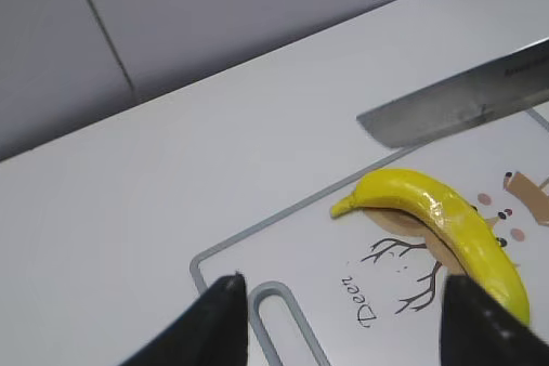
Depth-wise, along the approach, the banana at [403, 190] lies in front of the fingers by 32cm.
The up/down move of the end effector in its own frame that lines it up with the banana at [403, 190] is 10cm down.
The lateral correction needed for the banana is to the right.
